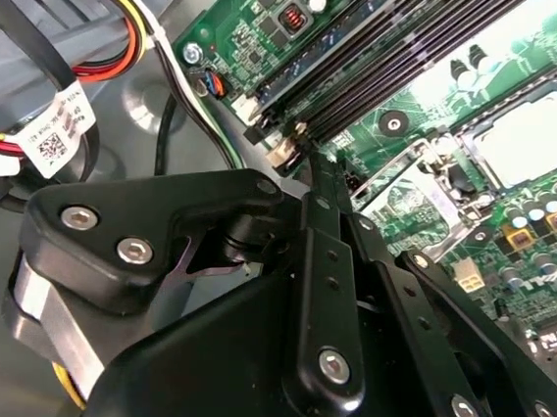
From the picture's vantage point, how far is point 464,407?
0.066 m

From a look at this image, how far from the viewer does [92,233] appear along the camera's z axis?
7.3cm

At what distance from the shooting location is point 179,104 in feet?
0.535

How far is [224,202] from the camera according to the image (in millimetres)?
101

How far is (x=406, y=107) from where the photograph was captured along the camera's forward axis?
0.155 metres

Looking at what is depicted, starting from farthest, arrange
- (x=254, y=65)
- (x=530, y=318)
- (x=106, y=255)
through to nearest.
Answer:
(x=530, y=318) > (x=254, y=65) > (x=106, y=255)

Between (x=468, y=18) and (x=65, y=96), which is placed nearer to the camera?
(x=65, y=96)

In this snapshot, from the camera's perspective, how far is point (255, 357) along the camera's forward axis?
2.64 inches

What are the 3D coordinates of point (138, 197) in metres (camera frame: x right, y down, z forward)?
(-0.031, -0.003, 0.087)

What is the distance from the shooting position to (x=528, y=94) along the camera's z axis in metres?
0.141

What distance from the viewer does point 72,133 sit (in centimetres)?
9.9

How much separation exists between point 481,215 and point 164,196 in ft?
0.485

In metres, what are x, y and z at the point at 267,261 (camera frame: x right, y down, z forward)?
(-0.003, 0.015, 0.110)

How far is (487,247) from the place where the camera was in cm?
19.1

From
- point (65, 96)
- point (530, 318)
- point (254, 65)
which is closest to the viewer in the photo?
point (65, 96)

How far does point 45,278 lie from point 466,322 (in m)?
0.098

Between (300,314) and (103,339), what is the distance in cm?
3.5

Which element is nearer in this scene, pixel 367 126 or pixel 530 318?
pixel 367 126

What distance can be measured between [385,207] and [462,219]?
3.6cm

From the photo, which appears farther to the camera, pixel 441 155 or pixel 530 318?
pixel 530 318

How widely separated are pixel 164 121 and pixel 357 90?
89 millimetres

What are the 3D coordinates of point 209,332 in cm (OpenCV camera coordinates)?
(-1.2, 2.1, 6.8)
